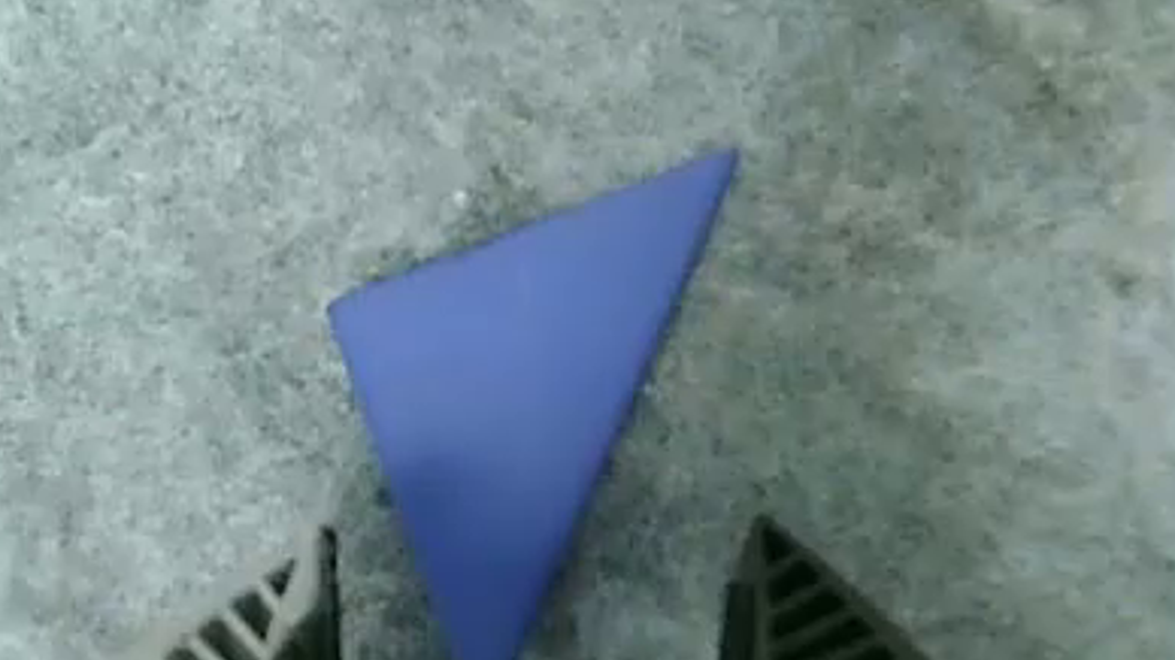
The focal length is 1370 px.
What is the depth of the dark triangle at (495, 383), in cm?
12.9
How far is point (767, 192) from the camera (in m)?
0.135
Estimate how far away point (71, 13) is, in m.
0.138
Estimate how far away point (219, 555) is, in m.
0.132
